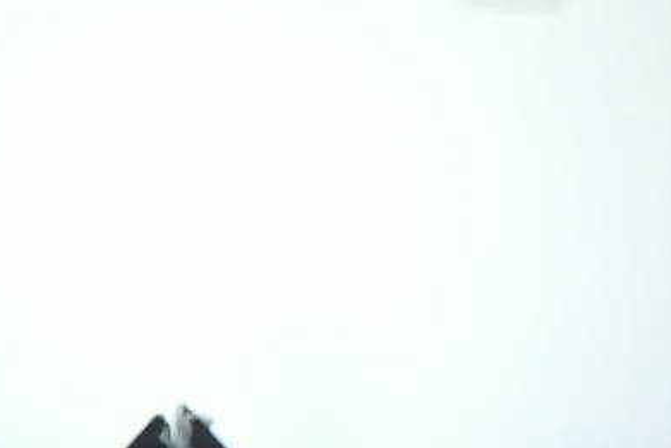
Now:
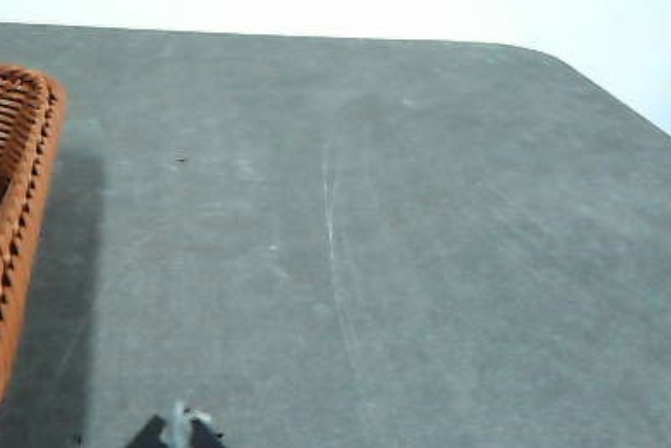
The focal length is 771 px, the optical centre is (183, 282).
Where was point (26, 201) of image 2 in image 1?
out of view
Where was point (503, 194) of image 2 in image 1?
out of view
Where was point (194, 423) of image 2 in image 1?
on the gripper
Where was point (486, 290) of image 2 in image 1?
out of view
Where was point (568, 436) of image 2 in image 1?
out of view
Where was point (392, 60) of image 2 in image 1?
out of view
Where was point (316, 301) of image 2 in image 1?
out of view
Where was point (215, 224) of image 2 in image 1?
out of view
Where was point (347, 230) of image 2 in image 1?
out of view
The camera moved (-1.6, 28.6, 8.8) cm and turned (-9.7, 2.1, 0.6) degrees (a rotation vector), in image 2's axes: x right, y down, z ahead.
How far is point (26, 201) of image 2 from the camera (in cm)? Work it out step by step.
Match in image 1: out of view, so can't triangulate
Depth ≈ 31.1 cm
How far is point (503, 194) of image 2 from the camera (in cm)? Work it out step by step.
Match in image 1: out of view, so can't triangulate
Depth ≈ 48.0 cm
